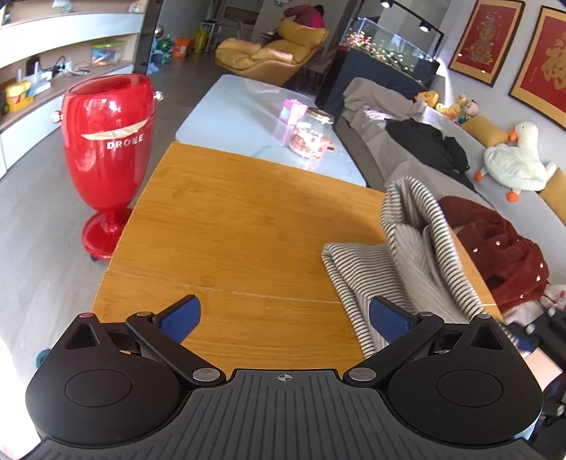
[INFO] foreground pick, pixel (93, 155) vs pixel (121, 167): Pixel (93, 155)
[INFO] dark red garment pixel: (502, 248)
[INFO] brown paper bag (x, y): Brown paper bag not found
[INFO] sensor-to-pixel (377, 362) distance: 65 mm
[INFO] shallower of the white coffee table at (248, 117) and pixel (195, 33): The white coffee table at (248, 117)
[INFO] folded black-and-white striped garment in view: Yes
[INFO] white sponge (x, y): Not in this picture
